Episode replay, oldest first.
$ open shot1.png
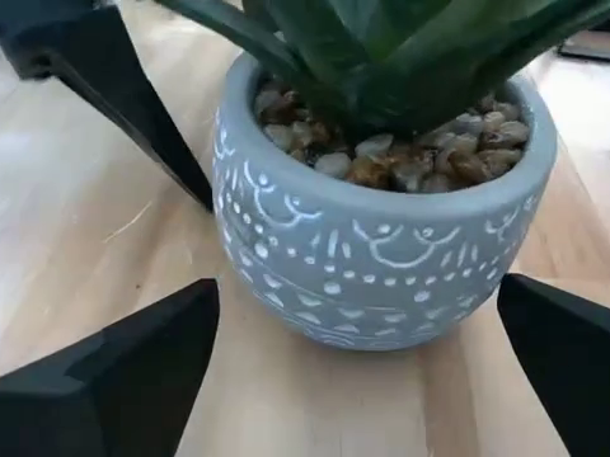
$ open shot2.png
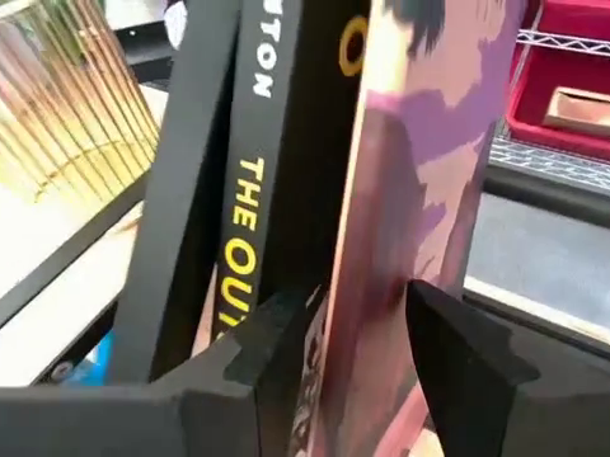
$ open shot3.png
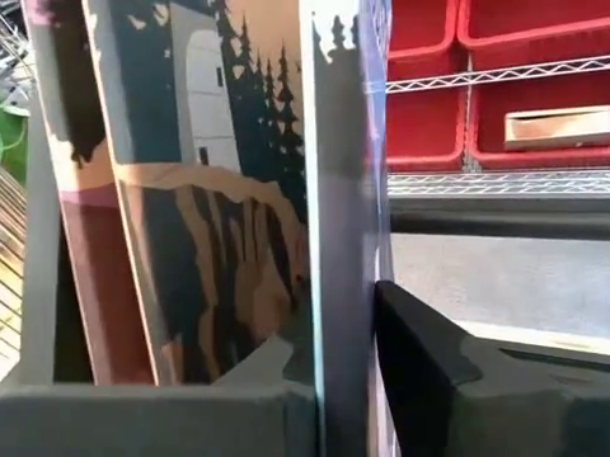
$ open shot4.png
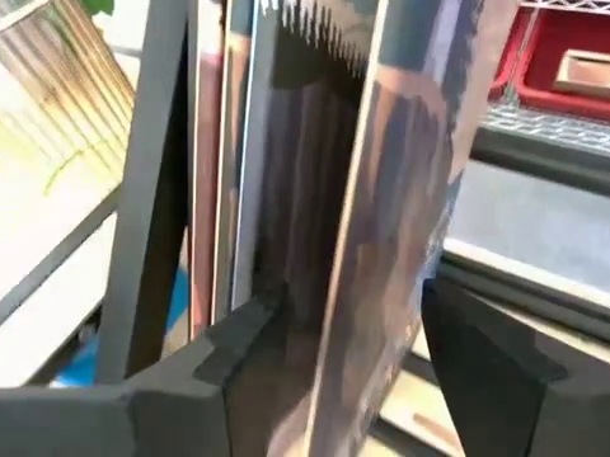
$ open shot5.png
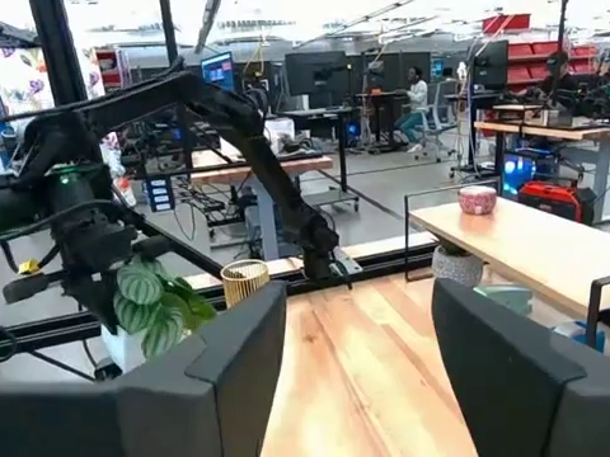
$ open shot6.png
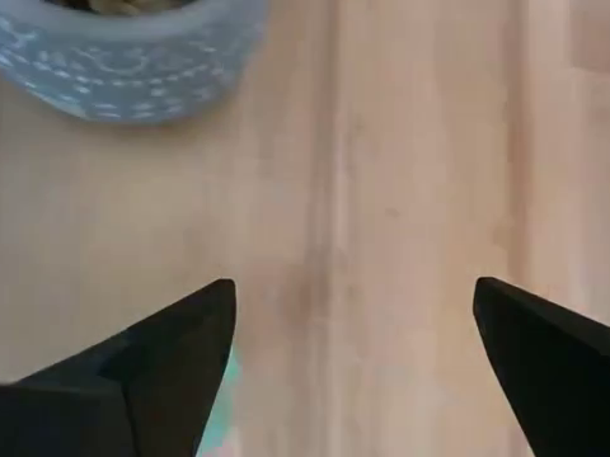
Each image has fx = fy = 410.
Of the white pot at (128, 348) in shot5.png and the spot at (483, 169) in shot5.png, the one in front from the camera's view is the white pot at (128, 348) in shot5.png.
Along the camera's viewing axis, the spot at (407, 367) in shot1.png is 13.7 cm out.
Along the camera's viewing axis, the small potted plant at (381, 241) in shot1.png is 8.4 cm out.
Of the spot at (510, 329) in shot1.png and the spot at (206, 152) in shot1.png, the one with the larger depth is the spot at (206, 152) in shot1.png.
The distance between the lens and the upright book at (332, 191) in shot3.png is 6.6 cm.
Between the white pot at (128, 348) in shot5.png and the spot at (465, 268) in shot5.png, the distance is 56.1 cm.
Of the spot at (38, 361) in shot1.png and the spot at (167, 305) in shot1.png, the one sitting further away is the spot at (167, 305) in shot1.png.
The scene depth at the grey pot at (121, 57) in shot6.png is 10.9 cm.
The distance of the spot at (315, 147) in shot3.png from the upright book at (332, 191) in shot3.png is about 0.7 cm.
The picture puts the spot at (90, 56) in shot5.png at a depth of 420.3 cm.
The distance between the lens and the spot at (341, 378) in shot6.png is 17.8 cm.
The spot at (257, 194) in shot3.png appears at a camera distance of 11.8 cm.
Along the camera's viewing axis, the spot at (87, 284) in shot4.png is 18.1 cm out.
